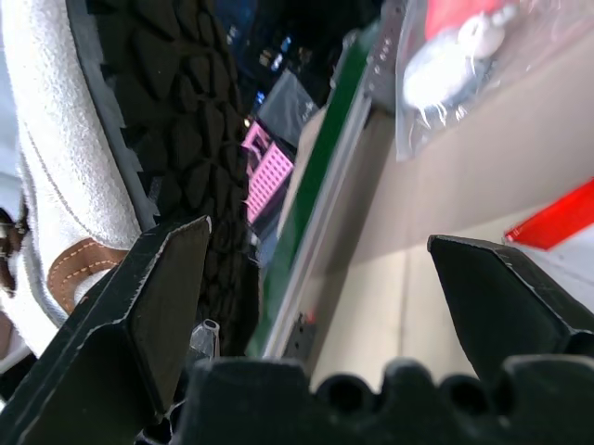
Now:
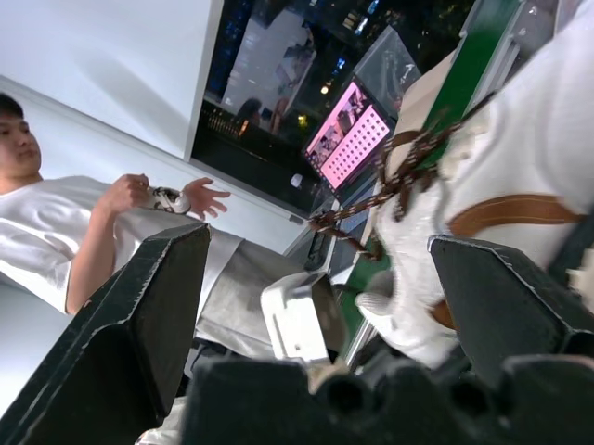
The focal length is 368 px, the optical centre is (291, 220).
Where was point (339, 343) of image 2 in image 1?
hidden
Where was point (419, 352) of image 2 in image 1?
hidden
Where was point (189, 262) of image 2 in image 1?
on the gripper
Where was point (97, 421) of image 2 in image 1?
on the gripper
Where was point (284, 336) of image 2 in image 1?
hidden
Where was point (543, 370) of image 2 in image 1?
on the gripper
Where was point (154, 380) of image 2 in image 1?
on the gripper
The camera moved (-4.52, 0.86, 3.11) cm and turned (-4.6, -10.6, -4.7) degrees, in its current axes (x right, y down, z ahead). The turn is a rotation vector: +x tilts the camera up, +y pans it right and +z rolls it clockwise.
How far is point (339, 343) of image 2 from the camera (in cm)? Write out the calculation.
Match in image 1: hidden, so can't triangulate
Depth ≈ 19.3 cm
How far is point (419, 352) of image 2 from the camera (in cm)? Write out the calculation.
Match in image 1: hidden, so can't triangulate
Depth ≈ 16.0 cm
